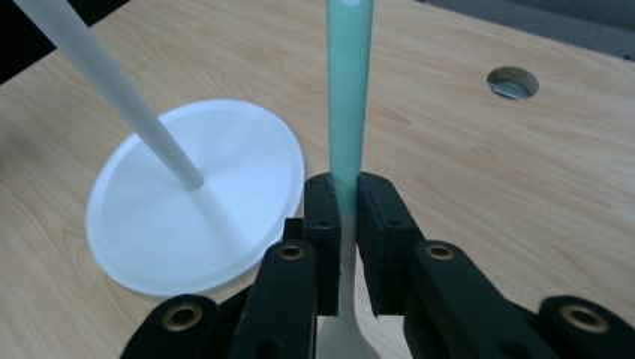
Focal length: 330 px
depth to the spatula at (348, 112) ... 8.6 cm
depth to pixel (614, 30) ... 113.0 cm
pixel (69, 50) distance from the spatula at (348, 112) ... 16.8 cm
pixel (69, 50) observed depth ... 16.9 cm
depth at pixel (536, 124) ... 30.7 cm
